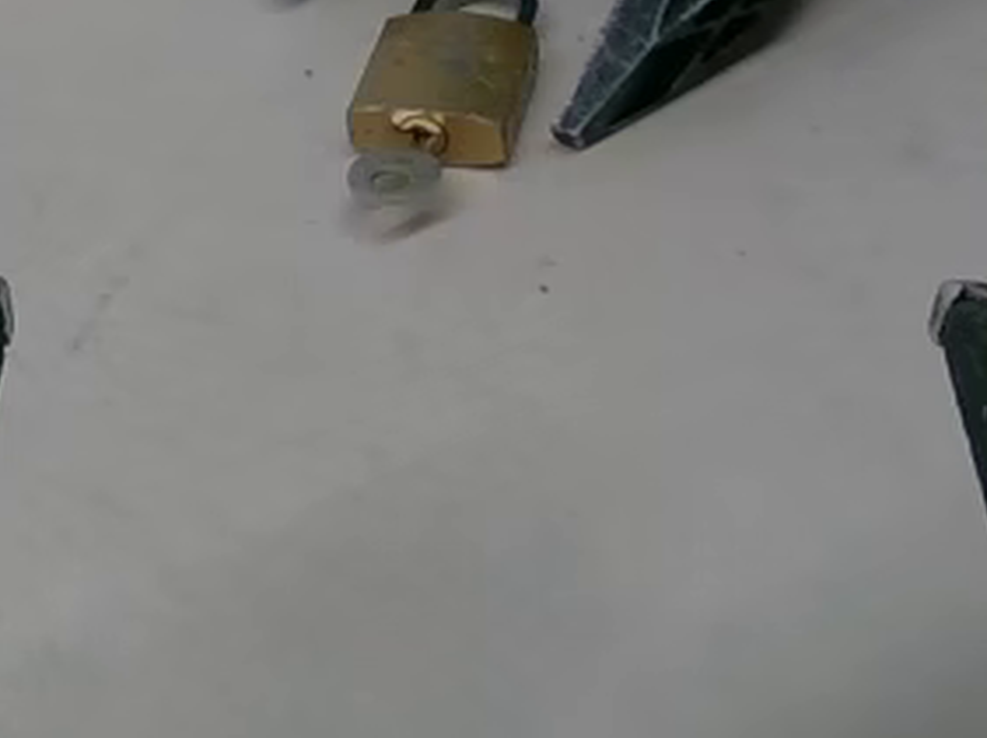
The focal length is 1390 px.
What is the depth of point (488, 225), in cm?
18.6
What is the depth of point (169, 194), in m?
0.199
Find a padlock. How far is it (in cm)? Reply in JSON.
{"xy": [442, 89], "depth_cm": 19.1}
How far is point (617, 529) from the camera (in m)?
0.150
